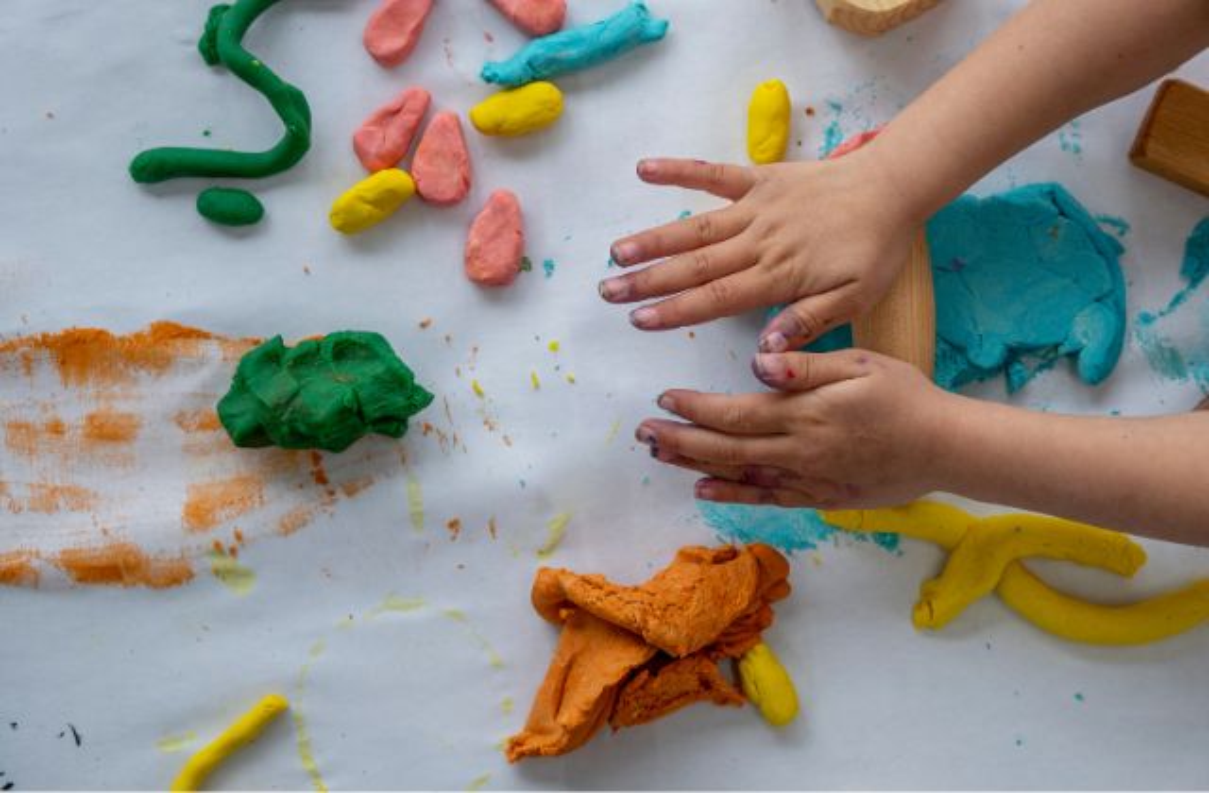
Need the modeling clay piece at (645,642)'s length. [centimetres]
13.0 cm
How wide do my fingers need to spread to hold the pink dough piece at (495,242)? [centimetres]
2.3 cm
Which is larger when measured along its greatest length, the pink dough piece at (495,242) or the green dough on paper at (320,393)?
the green dough on paper
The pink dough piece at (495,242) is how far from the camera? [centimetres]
69.5 cm
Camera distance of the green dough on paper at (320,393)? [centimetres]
66.6 cm
